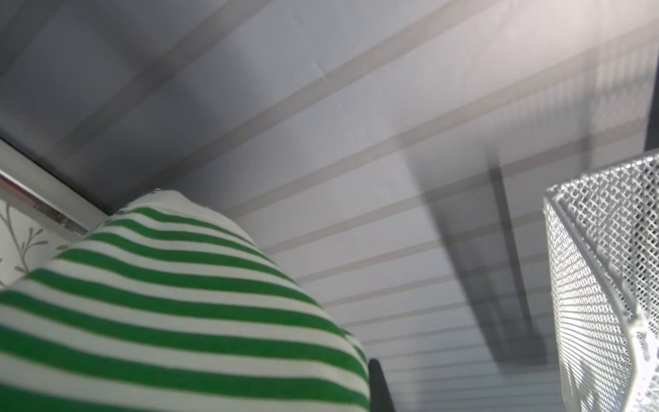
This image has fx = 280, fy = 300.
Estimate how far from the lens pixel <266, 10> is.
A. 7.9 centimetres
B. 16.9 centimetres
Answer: B. 16.9 centimetres
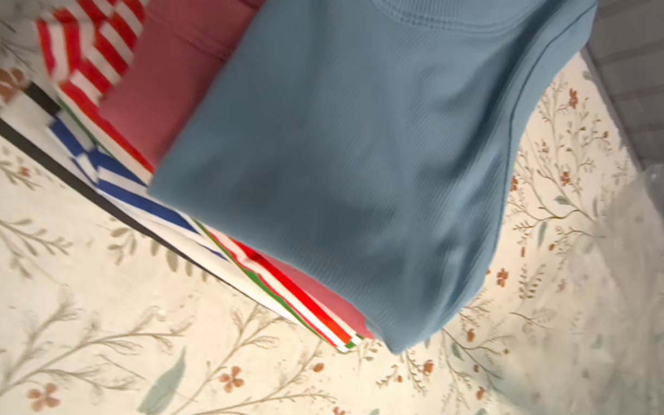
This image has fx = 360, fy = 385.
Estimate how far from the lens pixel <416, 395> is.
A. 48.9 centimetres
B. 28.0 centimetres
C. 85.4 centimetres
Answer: B. 28.0 centimetres
